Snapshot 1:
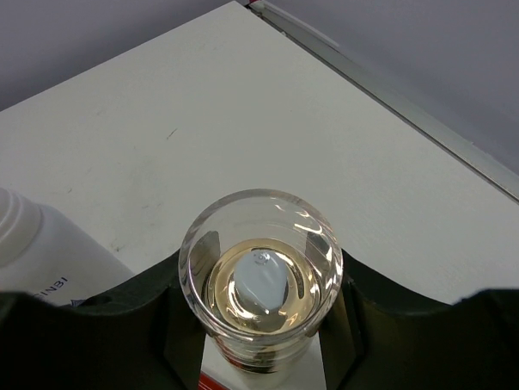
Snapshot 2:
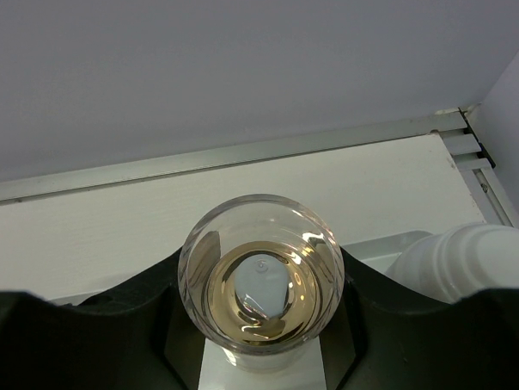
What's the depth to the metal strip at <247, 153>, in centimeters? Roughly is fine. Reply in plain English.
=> As far as I can tell, the metal strip at <247, 153> is 32 centimeters from the camera.
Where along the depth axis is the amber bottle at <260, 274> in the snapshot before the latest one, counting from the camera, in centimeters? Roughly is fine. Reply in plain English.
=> The range from the camera to the amber bottle at <260, 274> in the snapshot before the latest one is 9 centimeters.
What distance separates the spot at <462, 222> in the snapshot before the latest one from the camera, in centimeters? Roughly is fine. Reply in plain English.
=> The spot at <462, 222> in the snapshot before the latest one has a depth from the camera of 26 centimeters.
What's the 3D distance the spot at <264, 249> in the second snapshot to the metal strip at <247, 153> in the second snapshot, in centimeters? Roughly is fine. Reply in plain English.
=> distance from the spot at <264, 249> in the second snapshot to the metal strip at <247, 153> in the second snapshot is roughly 23 centimeters
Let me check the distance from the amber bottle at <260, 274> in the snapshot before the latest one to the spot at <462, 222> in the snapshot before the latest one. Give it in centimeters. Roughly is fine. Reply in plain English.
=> Going straight from the amber bottle at <260, 274> in the snapshot before the latest one to the spot at <462, 222> in the snapshot before the latest one covers 23 centimeters.
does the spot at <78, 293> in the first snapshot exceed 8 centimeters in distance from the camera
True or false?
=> true
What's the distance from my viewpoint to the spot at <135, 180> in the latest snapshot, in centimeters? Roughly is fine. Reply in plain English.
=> Seen from the camera, the spot at <135, 180> in the latest snapshot lies at a depth of 31 centimeters.
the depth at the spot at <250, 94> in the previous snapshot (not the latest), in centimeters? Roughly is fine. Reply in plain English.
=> The estimated depth of the spot at <250, 94> in the previous snapshot (not the latest) from the camera is 37 centimeters.
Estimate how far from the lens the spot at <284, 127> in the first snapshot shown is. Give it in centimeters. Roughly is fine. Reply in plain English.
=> The depth of the spot at <284, 127> in the first snapshot shown is 34 centimeters.
